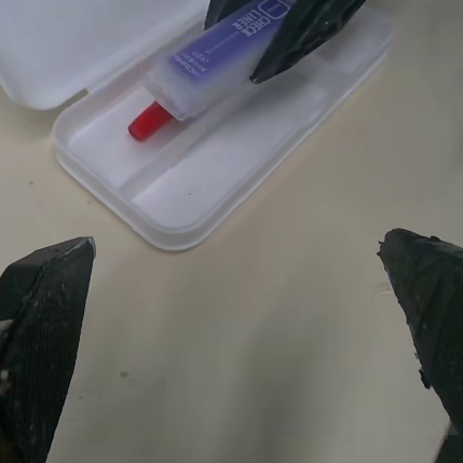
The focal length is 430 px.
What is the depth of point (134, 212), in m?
0.19
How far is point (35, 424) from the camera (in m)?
0.07
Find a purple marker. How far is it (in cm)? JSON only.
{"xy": [209, 67], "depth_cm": 17.4}
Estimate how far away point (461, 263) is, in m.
0.07
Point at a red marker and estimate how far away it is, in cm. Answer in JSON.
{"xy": [154, 118], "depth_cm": 20.7}
